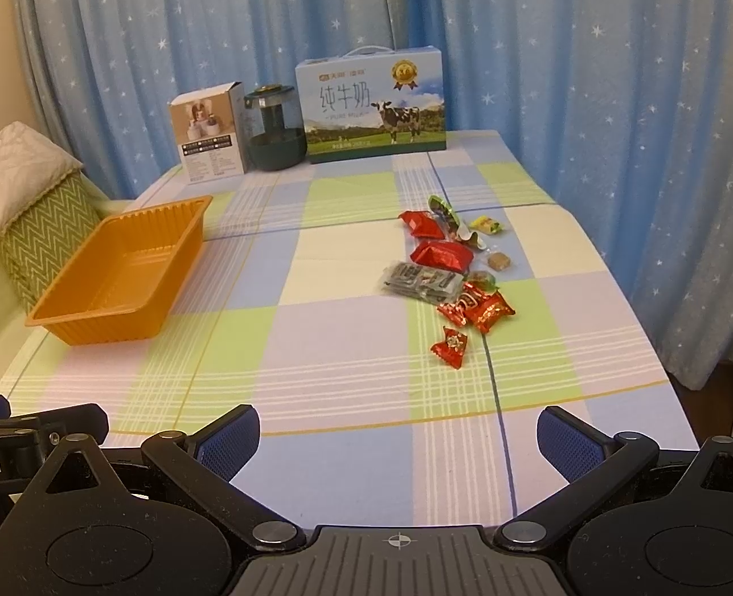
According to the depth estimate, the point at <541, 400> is 328mm from the camera.
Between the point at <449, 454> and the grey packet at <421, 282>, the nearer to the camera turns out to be the point at <449, 454>.
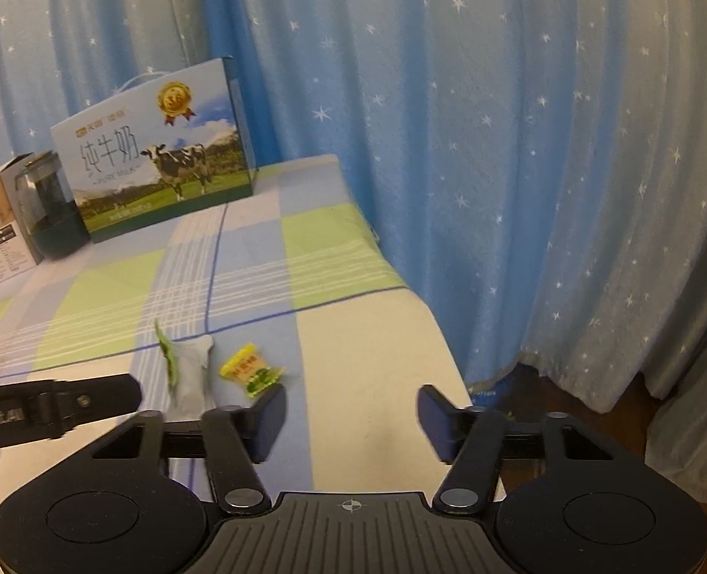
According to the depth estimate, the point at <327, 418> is 210mm from the camera.
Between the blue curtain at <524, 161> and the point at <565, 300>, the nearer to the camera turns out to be the blue curtain at <524, 161>.
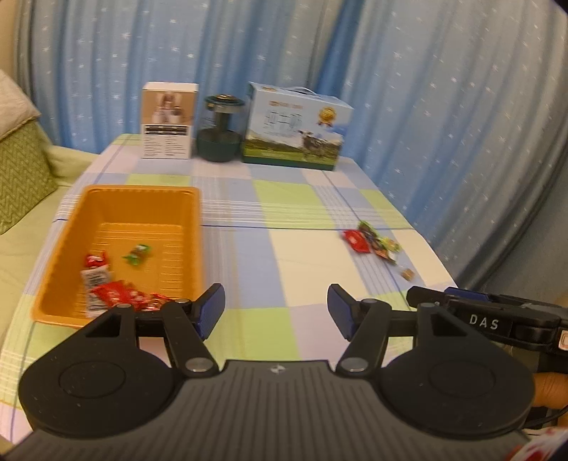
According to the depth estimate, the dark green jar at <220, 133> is 644mm from the camera.
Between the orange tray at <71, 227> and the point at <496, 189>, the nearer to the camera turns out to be the orange tray at <71, 227>.
